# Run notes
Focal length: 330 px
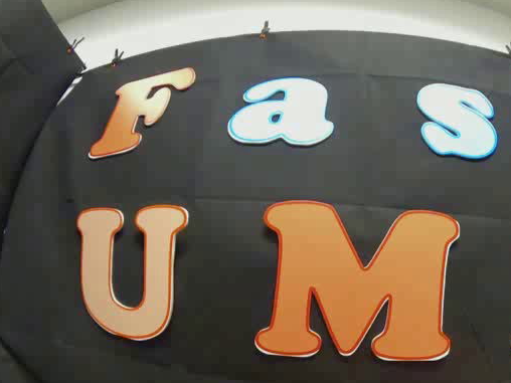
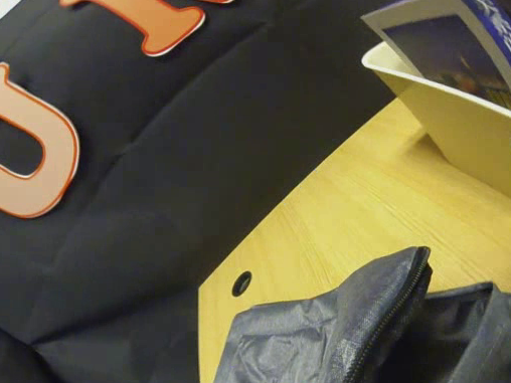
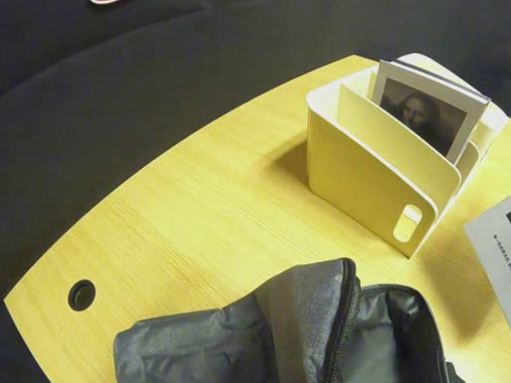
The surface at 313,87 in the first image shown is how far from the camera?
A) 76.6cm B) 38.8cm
A
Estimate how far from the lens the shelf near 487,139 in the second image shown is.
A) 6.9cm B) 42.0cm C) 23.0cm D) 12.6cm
C
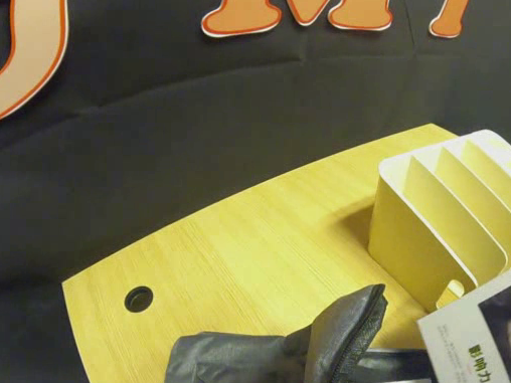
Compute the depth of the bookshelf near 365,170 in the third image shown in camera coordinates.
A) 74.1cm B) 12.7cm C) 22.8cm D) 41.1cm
D
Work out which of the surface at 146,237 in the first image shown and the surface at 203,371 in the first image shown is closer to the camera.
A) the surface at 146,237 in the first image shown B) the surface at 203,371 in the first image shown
B
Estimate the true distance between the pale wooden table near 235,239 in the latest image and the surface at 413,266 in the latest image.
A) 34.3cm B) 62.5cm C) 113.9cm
A
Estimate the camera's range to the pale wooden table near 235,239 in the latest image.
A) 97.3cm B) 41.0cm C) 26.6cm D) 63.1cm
D
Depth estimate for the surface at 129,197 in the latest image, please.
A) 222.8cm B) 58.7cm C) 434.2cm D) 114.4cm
B
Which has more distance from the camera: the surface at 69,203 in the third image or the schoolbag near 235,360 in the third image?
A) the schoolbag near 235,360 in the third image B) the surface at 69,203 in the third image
B
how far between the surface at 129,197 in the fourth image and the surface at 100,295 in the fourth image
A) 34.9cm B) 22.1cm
B
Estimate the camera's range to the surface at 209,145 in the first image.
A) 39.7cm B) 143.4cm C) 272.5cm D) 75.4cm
D
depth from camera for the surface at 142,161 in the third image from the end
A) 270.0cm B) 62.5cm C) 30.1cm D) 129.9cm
B
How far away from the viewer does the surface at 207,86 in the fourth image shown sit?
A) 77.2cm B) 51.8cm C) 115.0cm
B
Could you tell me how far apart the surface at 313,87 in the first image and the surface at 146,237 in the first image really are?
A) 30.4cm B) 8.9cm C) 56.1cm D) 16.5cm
C
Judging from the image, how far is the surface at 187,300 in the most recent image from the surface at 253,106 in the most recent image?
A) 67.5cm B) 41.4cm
B
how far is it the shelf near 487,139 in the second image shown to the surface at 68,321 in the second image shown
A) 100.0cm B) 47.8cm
A
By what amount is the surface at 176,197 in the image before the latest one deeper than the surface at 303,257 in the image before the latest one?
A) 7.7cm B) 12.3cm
B
